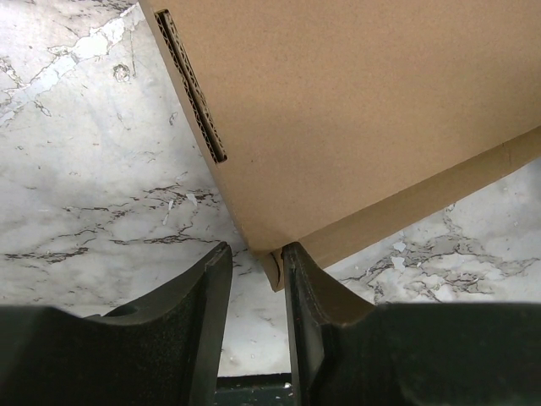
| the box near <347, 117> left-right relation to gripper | right |
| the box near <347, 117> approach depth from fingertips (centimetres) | 2.5 |
